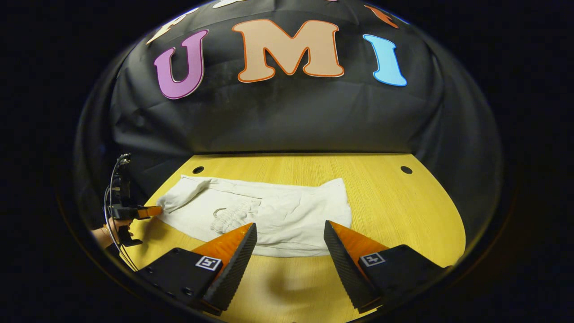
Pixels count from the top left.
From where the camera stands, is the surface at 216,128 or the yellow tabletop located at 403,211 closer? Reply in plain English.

The closer one is the yellow tabletop located at 403,211.

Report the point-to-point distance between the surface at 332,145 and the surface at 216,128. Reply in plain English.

They're about 503 millimeters apart.

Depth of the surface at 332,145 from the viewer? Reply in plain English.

575 millimeters, roughly.

